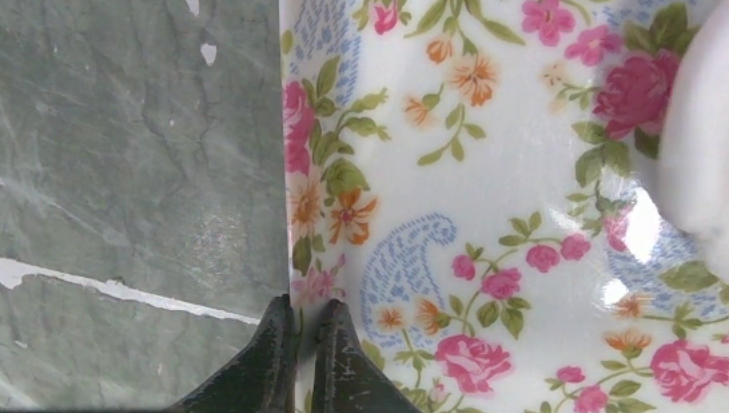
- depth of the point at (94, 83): 5 in
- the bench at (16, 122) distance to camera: 6 in
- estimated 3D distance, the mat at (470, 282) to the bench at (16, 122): 5 in
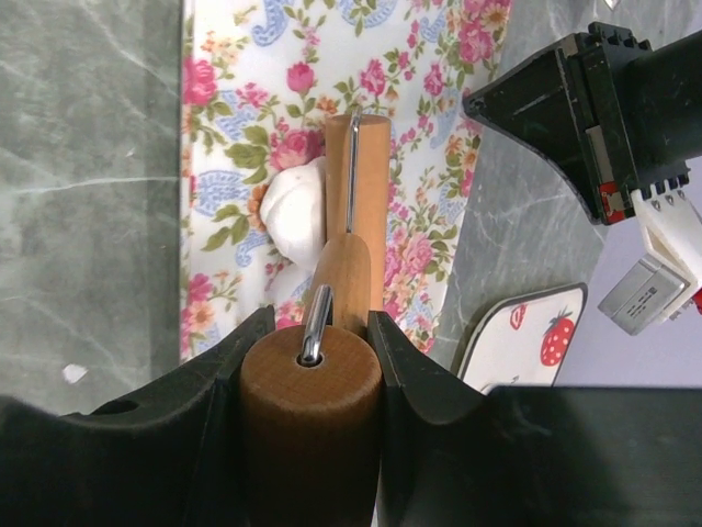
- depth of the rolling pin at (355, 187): 9 in
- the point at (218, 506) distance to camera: 3 in
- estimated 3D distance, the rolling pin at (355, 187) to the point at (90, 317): 5 in
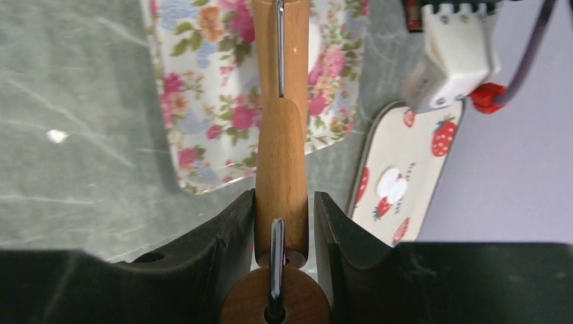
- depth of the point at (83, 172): 9 in
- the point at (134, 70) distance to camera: 9 in
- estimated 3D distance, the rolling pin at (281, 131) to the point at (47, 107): 6 in
